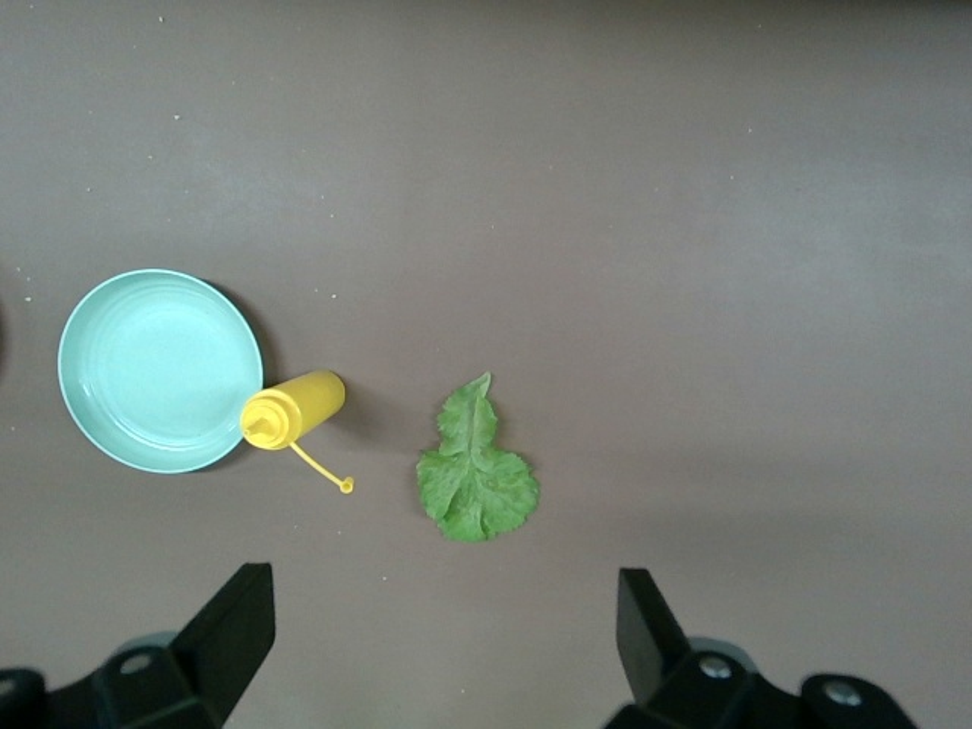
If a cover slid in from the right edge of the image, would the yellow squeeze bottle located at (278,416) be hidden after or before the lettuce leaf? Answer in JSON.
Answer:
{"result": "after"}
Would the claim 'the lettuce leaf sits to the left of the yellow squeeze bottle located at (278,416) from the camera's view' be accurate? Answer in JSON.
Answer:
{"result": "no"}
